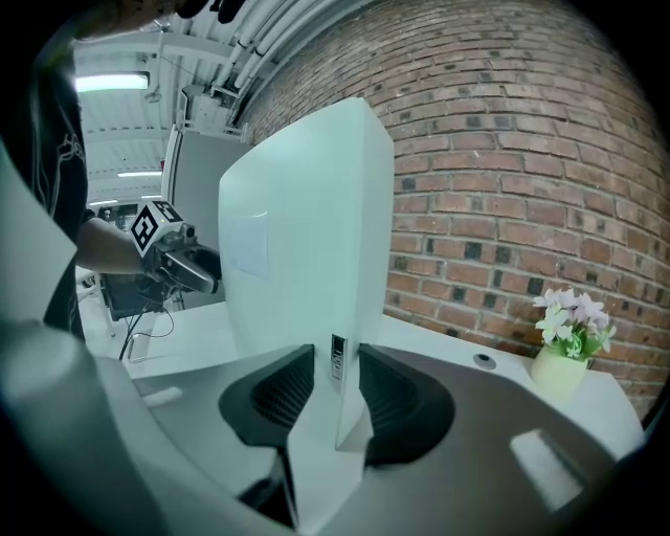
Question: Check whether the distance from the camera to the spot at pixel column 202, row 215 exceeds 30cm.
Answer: Yes.

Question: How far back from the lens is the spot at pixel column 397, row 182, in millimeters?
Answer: 432mm.

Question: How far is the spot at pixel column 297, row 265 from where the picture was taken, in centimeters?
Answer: 11.3cm.

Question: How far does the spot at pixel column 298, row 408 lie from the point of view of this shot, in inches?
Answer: 3.3in.

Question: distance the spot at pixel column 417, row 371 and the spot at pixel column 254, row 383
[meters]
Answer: 0.075m.

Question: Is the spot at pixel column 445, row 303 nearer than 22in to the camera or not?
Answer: Yes.

